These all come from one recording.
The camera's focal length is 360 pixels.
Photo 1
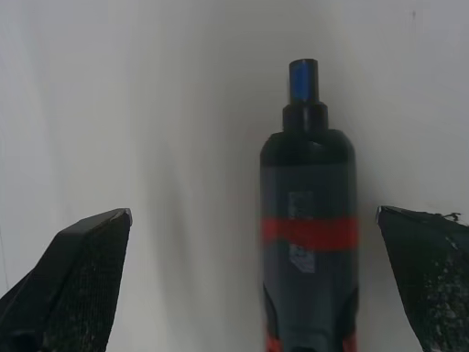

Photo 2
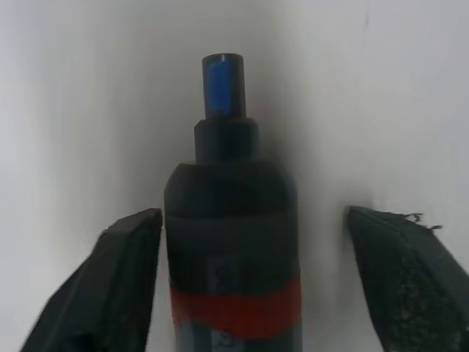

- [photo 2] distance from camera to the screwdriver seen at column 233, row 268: 0.080 m
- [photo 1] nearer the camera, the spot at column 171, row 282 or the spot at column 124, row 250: the spot at column 124, row 250
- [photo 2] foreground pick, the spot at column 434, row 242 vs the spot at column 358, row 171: the spot at column 434, row 242
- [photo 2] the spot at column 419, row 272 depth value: 0.066 m
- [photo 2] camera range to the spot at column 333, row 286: 0.102 m
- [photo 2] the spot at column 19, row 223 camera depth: 0.114 m
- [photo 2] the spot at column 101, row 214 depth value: 0.110 m
